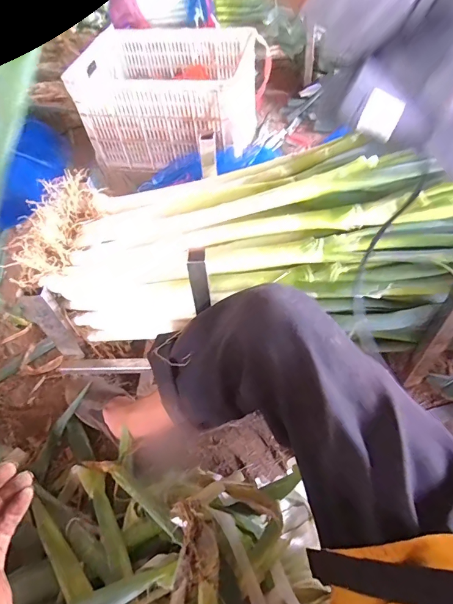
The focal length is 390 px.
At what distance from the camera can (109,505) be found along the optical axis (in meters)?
0.659

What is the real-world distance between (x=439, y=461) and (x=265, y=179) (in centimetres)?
45.1

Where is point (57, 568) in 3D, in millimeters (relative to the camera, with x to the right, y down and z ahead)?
(-261, 411, 604)

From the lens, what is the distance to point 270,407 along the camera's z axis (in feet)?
1.483

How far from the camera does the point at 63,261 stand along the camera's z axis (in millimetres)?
617

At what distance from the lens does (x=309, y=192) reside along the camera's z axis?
1.857 ft

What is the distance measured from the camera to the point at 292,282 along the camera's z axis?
551mm

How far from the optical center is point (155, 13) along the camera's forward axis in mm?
1429

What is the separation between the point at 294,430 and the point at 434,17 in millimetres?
375

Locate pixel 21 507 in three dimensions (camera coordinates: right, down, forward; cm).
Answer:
(-19.3, 19.3, 36.8)

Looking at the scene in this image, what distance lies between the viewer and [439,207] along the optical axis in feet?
1.545

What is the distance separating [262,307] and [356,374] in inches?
4.82

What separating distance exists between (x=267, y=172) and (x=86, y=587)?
2.256 feet

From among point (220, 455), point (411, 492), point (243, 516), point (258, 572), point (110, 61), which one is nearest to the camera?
point (411, 492)

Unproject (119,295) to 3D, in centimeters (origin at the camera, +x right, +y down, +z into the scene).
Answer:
(-17.5, -1.0, 64.2)

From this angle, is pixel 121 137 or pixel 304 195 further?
pixel 121 137

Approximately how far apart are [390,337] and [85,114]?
114.0 centimetres

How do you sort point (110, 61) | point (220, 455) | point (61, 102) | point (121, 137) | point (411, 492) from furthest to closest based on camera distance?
point (61, 102) → point (110, 61) → point (121, 137) → point (220, 455) → point (411, 492)

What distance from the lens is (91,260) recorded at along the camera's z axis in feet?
2.052

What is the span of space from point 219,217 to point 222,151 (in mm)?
707

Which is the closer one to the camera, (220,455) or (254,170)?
(254,170)

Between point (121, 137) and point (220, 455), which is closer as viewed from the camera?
point (220, 455)

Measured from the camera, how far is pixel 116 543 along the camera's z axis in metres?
0.605
